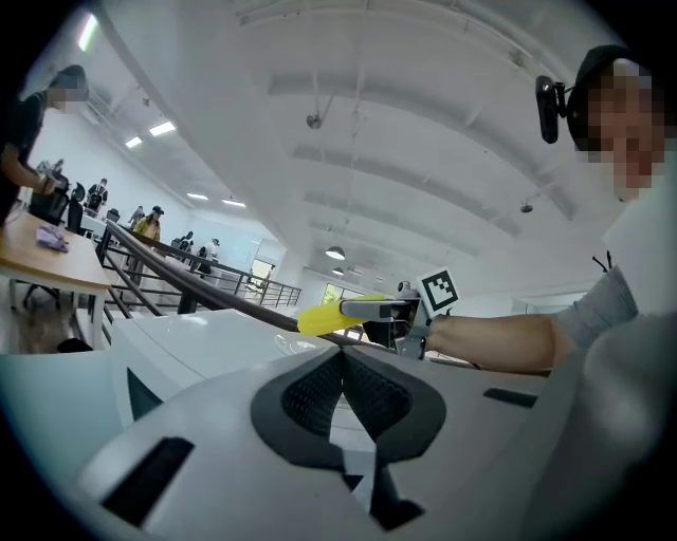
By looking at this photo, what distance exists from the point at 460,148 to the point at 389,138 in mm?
1147

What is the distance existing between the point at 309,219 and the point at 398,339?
5.42m

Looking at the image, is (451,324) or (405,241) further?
(405,241)

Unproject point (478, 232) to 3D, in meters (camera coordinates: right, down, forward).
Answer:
(3.514, -0.913, 3.225)

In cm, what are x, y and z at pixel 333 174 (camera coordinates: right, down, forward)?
(-11.9, -210.9, 326.4)

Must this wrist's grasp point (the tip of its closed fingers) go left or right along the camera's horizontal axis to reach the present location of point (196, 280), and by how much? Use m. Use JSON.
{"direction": "left", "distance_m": 0.567}

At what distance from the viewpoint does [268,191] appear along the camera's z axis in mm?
2838

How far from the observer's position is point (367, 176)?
3.09m

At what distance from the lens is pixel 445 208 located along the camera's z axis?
3104mm

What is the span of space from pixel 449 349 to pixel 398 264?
20.923ft

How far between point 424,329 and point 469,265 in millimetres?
6008

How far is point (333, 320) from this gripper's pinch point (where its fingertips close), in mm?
146

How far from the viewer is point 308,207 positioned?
15.050 ft

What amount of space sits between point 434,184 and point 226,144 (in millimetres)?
3531

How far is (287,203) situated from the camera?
3.82 metres

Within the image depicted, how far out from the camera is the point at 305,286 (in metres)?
6.52

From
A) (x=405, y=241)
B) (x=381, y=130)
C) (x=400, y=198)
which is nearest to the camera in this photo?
(x=381, y=130)

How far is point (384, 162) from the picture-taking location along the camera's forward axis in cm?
264.4

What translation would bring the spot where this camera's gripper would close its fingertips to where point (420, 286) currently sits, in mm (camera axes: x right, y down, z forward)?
(114, -27, 114)

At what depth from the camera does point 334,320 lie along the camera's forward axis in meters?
0.25

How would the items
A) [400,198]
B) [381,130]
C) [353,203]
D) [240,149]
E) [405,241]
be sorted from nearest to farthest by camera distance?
[240,149] → [381,130] → [400,198] → [353,203] → [405,241]

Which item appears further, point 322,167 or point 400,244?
point 400,244

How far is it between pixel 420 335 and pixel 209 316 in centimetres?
40.6

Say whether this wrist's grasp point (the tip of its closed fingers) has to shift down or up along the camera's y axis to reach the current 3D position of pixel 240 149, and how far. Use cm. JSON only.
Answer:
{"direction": "up", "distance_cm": 175.1}

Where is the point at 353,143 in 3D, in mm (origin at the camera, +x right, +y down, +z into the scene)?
(254, -2177, 2331)

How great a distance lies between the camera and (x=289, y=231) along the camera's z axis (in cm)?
456.7

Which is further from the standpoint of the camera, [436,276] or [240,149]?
[240,149]
